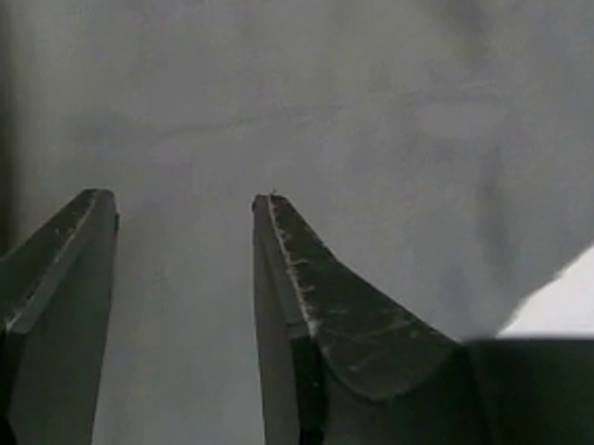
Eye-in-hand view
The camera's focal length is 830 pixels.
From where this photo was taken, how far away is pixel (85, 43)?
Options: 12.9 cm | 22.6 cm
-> 22.6 cm
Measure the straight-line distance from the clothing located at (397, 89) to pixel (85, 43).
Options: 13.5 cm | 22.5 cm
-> 13.5 cm
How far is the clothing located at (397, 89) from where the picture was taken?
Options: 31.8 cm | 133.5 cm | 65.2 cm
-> 31.8 cm
